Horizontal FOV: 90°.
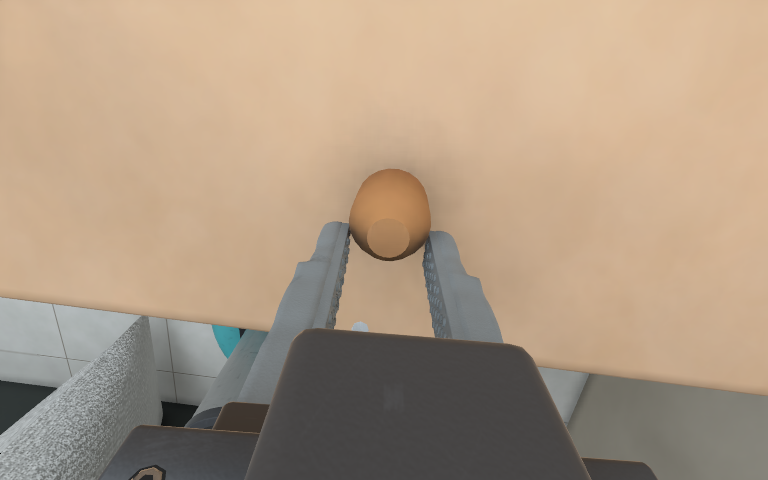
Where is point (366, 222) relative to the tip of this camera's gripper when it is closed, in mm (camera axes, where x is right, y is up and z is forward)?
(-8, 8, -23)

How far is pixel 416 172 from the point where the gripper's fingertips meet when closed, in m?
0.058

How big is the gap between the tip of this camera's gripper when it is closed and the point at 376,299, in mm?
82

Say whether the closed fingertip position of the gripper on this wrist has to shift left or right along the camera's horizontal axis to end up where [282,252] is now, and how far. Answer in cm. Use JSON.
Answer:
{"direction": "left", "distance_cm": 6.2}

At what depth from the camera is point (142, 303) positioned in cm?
25.2

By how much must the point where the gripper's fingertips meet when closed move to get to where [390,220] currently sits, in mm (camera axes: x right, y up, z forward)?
(1, 9, -27)

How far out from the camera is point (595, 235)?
218mm

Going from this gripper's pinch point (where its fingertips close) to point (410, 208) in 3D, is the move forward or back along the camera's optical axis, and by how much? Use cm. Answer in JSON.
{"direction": "back", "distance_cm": 2.2}

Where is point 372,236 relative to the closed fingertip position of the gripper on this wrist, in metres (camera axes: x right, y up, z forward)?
(-0.006, 0.003, -0.024)

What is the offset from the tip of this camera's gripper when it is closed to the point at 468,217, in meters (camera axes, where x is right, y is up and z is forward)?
(0.046, 0.014, 0.049)

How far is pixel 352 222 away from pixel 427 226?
3.0 cm

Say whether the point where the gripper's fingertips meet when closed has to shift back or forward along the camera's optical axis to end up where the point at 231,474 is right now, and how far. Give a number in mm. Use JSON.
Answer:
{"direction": "back", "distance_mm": 115}

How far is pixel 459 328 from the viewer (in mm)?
105

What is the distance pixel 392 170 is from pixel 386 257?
46 millimetres

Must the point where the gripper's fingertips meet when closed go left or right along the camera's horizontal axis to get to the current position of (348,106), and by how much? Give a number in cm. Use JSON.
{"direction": "left", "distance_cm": 1.9}

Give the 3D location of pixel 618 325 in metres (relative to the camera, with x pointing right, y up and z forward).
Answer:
(0.146, -0.053, 0.241)

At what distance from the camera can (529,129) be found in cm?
19.7

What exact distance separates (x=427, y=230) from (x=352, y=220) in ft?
0.100

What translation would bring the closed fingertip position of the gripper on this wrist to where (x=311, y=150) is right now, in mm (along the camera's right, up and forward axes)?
(-40, 50, 38)

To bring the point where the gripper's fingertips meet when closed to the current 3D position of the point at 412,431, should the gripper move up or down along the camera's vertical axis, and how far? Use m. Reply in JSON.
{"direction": "down", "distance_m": 0.017}
